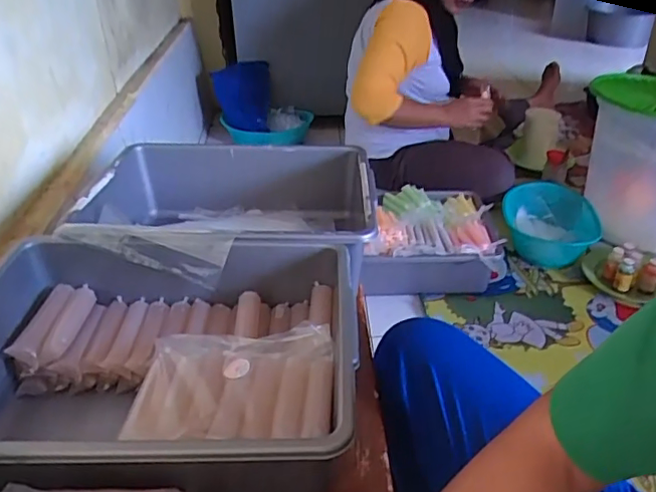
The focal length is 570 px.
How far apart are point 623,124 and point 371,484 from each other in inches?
45.90

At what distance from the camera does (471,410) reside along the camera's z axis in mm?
650

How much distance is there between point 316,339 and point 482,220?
32.89 inches

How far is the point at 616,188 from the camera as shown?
135.9 centimetres

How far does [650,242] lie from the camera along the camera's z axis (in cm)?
136.2

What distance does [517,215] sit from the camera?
5.045 feet

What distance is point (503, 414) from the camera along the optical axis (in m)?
0.649

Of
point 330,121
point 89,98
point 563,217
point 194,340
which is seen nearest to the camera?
point 194,340

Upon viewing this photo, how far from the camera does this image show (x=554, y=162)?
1.728 meters

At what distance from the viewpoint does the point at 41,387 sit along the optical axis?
641mm

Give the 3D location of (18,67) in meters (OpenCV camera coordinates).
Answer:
(-0.468, -0.271, 0.906)

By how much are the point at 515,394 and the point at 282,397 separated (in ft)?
0.975

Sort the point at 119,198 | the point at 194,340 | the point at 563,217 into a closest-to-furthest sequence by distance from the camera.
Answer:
1. the point at 194,340
2. the point at 119,198
3. the point at 563,217

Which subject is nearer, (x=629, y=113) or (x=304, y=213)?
(x=304, y=213)

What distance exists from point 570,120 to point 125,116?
1.691m

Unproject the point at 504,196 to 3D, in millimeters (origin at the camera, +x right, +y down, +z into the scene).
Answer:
(479, -135, 1521)

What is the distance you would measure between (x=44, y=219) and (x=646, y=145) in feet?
4.098

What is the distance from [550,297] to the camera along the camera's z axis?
1.264m

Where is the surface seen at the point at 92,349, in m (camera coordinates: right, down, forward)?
(-0.256, 0.114, 0.646)

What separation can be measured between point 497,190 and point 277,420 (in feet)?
4.269

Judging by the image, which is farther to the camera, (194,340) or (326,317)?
(326,317)

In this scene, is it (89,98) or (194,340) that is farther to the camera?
(89,98)

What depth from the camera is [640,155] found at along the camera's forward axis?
130.5 centimetres
